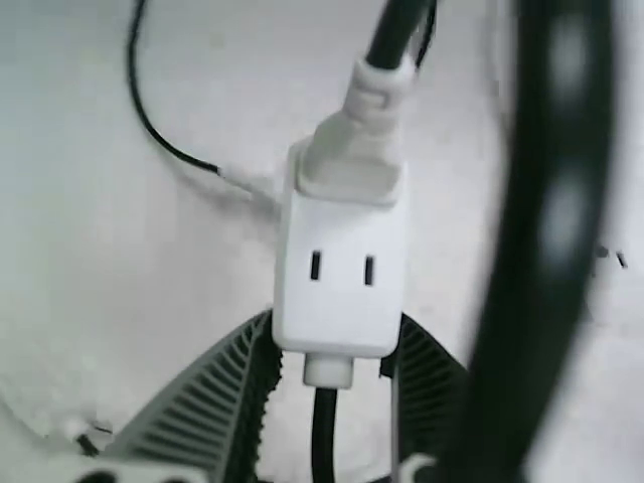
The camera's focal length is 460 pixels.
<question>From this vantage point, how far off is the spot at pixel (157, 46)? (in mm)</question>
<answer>215 mm</answer>
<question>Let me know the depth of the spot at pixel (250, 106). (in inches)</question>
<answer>8 in</answer>
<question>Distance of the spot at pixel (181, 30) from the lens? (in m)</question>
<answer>0.21 m</answer>
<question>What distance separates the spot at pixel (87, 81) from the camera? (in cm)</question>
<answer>22 cm</answer>
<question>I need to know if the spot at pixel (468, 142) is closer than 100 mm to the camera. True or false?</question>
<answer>False</answer>
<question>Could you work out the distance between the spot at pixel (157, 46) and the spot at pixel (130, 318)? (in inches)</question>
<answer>5 in</answer>
